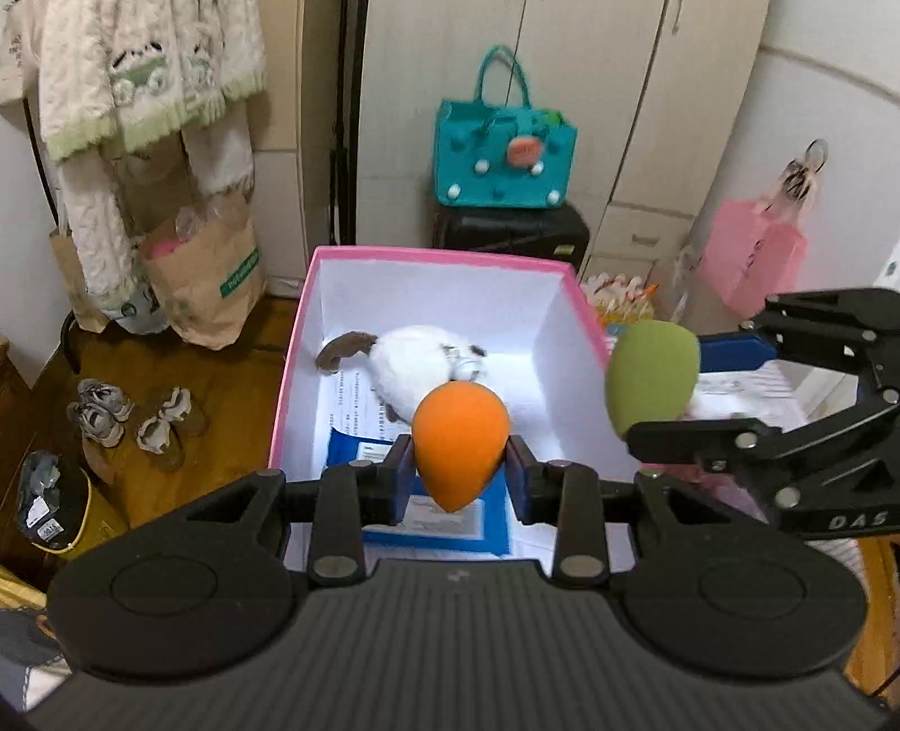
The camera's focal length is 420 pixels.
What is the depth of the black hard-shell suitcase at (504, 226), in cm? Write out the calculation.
True span ≈ 36.6 cm
Endpoints: (434, 215), (589, 240)
Span in pixels = sqrt((589 - 434)^2 + (240 - 215)^2) = 157 px
Distance = focal length * true span / span in pixels = 420 * 36.6 / 157 = 97.9 cm
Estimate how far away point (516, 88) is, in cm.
85.6
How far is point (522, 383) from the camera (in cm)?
38.3
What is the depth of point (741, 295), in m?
0.889
